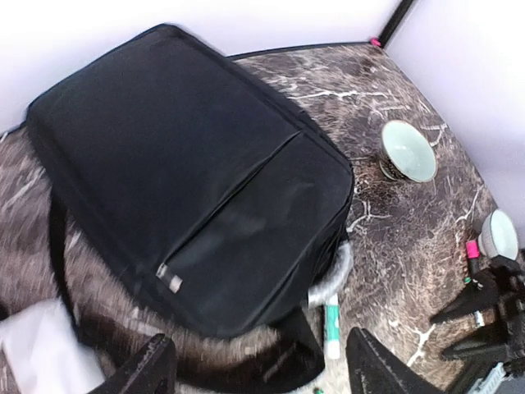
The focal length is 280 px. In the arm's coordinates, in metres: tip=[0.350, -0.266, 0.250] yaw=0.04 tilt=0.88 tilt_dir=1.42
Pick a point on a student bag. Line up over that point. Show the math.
Student bag: pixel (189, 164)
Going straight down, the gripper lands at: (219, 332)
Error right in the image ≈ -0.042 m
Error up in the image ≈ 0.179 m
Image right, in the arm's axes = (cos(yaw), sin(yaw)) = (cos(0.04), sin(0.04)) = (0.999, 0.040)
Image up, in the arm's axes = (-sin(yaw), cos(yaw)) = (-0.040, 0.999)
Move = error right × image right + error up × image up = -0.042 × (0.999, 0.040) + 0.179 × (-0.040, 0.999) = (-0.049, 0.177) m
Goal = tip + move = (0.350, -0.266) + (-0.049, 0.177) = (0.301, -0.089) m
Distance to move = √((-0.049)² + 0.177²) = 0.184 m
Lined up to begin with (within 0.02 m)? 0.184 ≥ 0.02, so no
